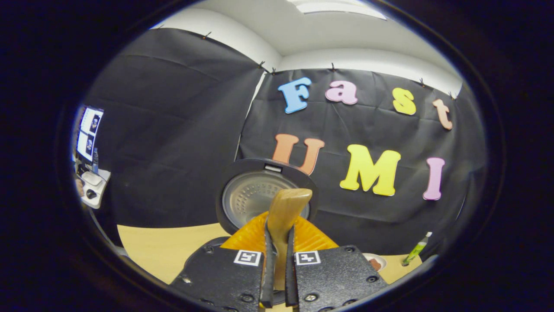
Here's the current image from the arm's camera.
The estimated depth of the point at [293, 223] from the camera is 10 cm.
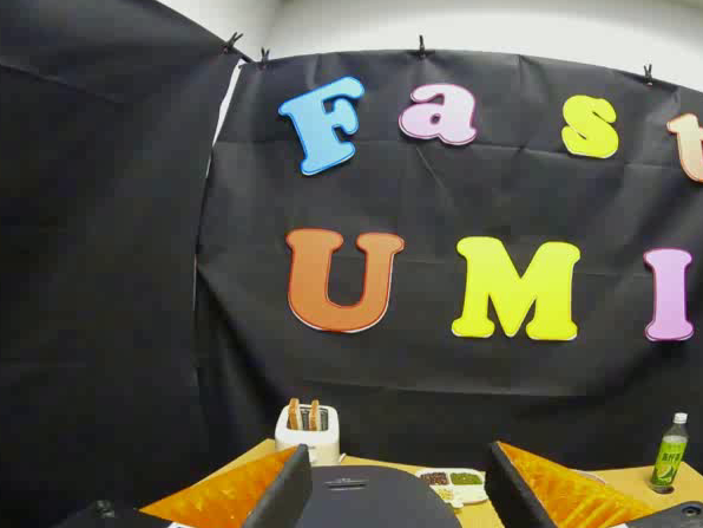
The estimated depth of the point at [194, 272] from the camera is 103 cm.
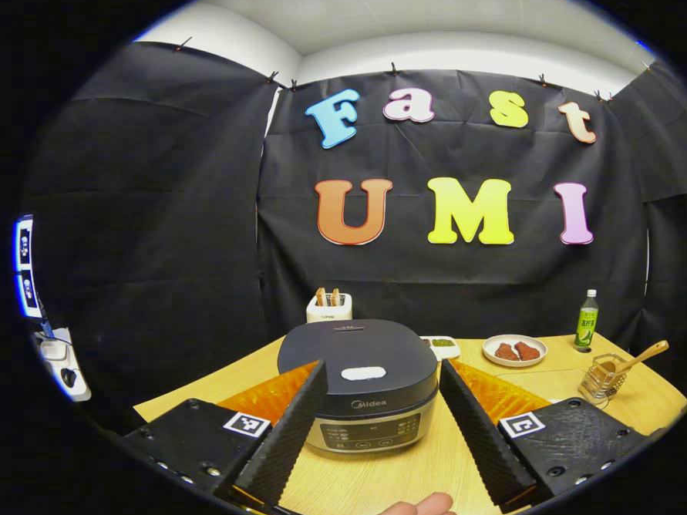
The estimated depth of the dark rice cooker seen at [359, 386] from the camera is 21 cm.
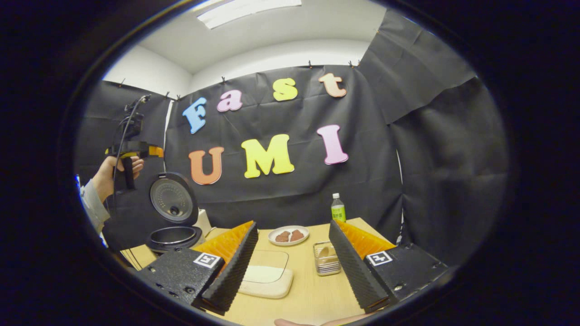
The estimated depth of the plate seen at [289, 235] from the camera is 64 cm.
